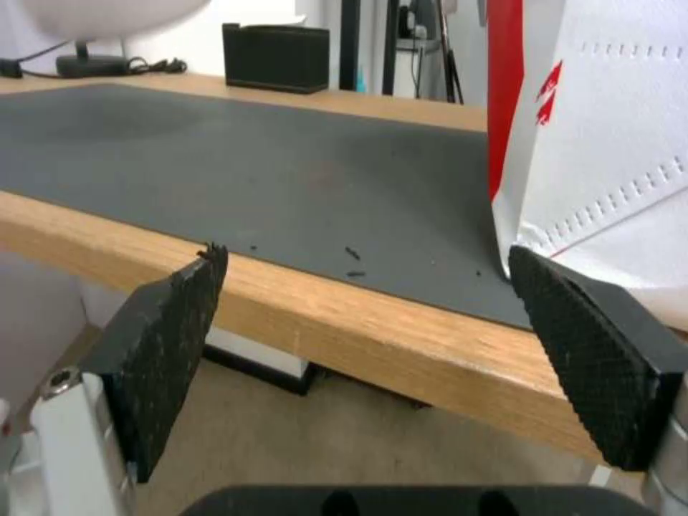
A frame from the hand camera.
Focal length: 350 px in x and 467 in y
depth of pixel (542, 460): 105.4cm
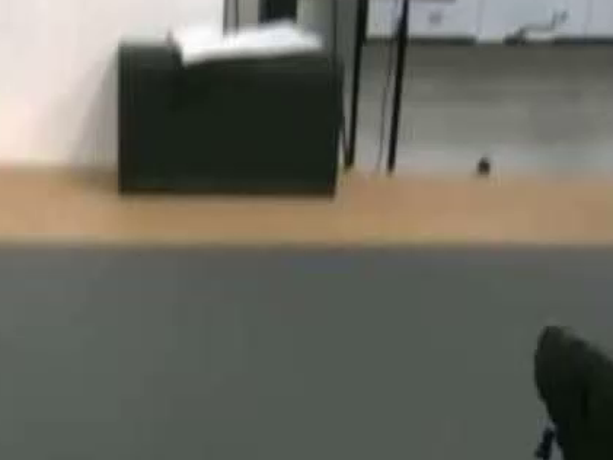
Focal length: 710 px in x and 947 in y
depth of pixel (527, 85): 323.3cm
